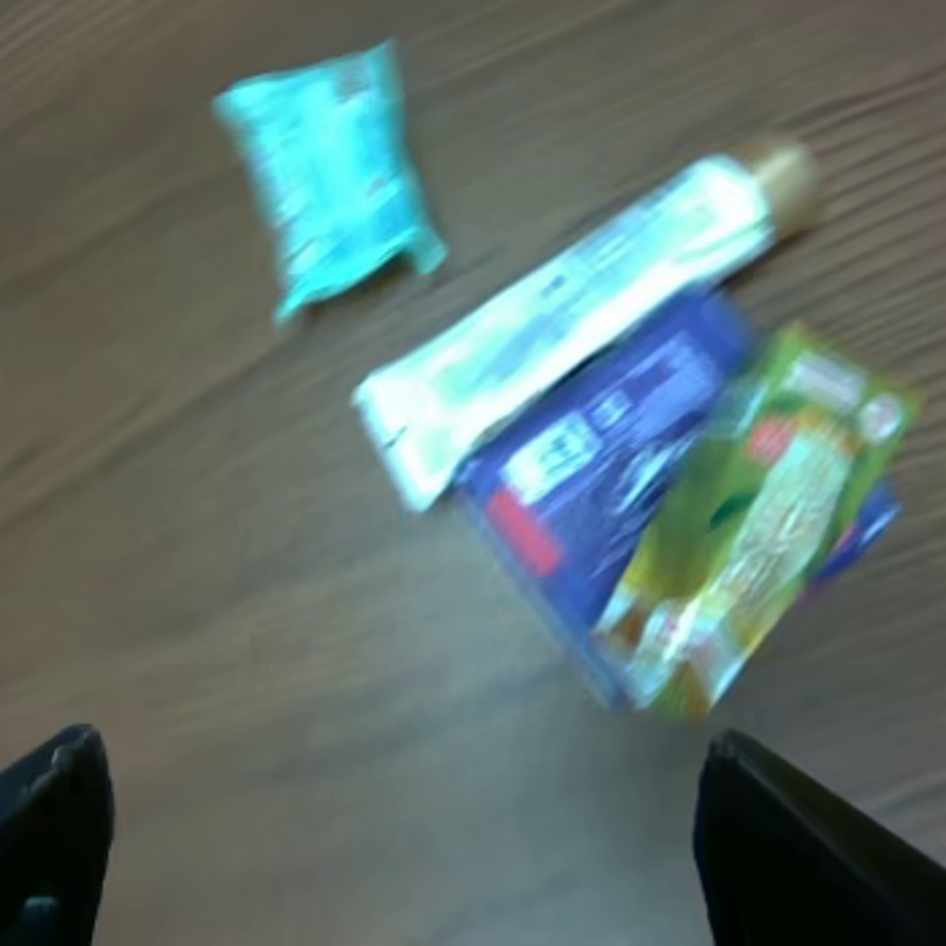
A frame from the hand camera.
Q1. Report fingertip-to-teal packet range.
A1. roughly 38.9 cm

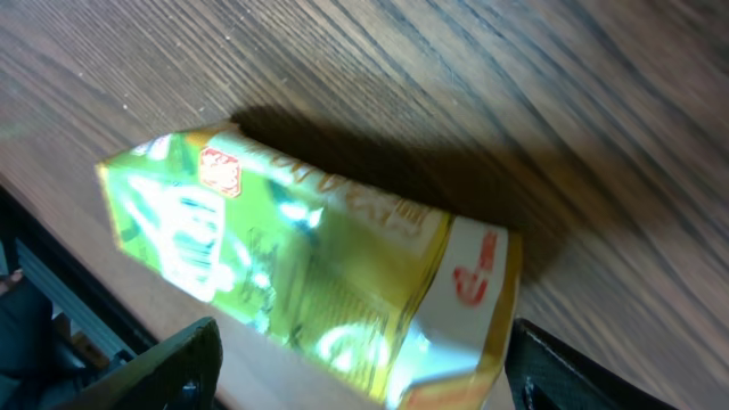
Q2. Report fingertip-to-packet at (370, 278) range.
A2. roughly 1.6 cm

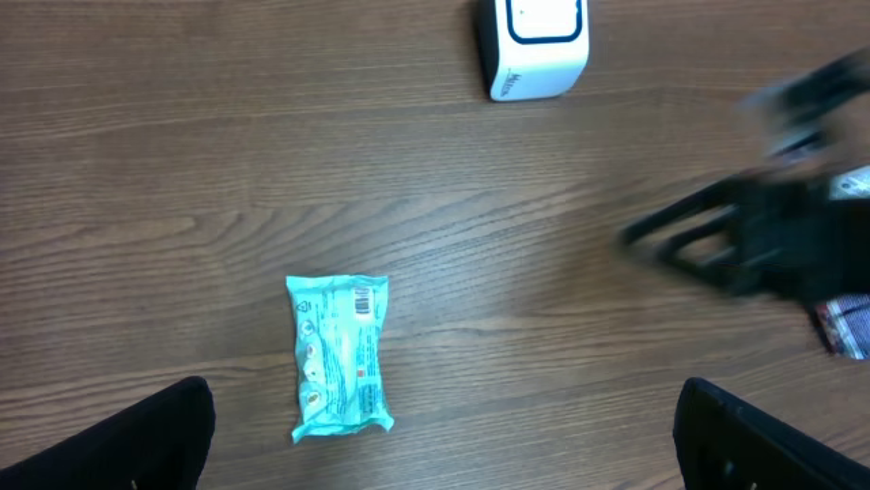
Q3. Report fingertip-to-packet at (340, 301) range.
A3. roughly 28.6 cm

